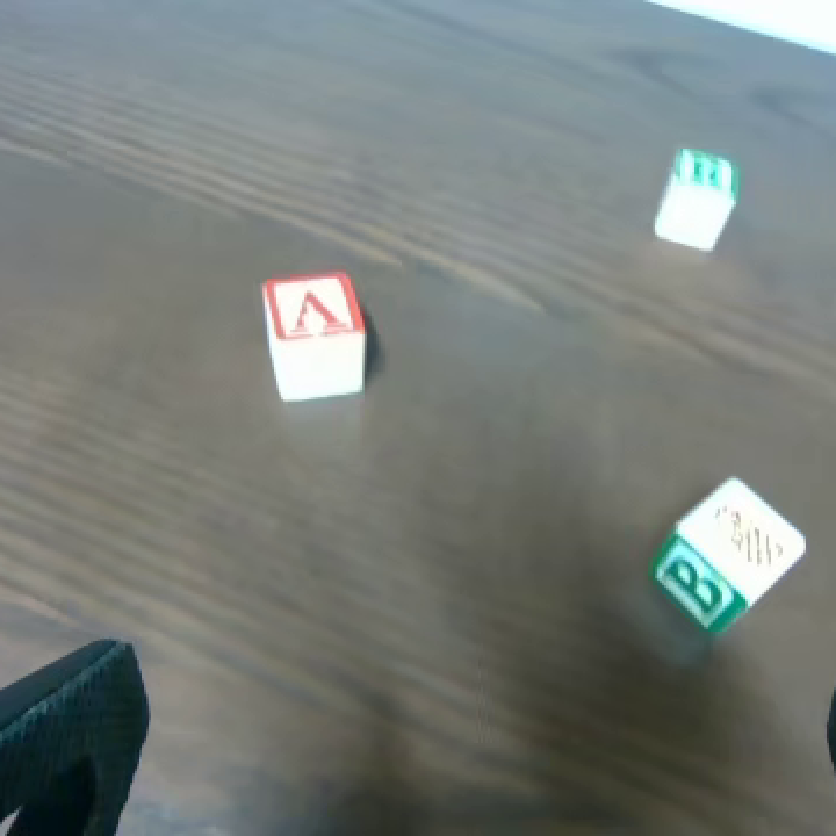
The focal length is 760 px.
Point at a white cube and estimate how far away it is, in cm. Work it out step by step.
Position in the image: (700, 196)
Endpoints: (685, 243), (713, 157)
Size in pixels = sqrt((713 - 685)^2 + (243 - 157)^2) = 90 px
Real size: about 4.1 cm
Depth = focal length * real size / size in pixels = 760 * 4.1 / 90 = 34.6 cm
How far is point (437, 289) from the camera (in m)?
0.319
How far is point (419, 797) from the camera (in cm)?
19.9
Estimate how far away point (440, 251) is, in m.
0.334
